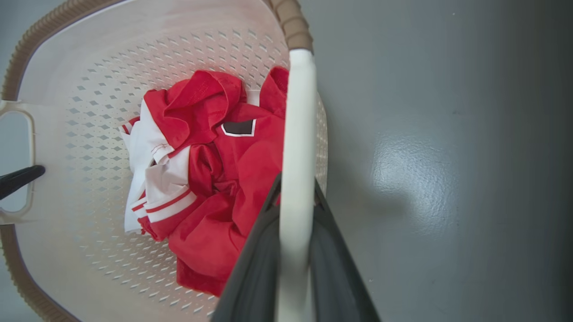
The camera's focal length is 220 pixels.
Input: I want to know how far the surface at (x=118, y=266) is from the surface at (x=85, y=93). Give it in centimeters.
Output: The distance is about 17.6cm.
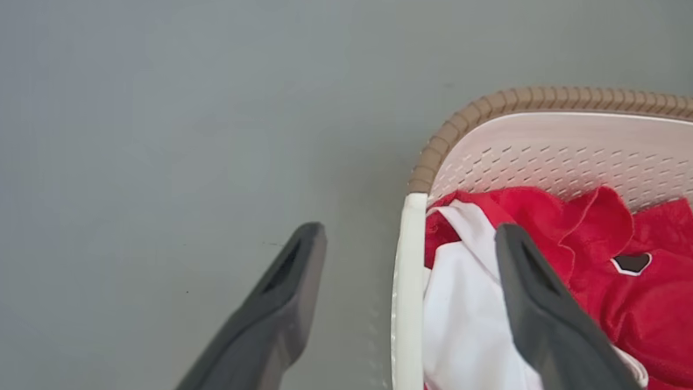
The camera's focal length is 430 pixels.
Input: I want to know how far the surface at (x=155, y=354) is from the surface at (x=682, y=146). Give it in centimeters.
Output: The distance is about 35.5cm.
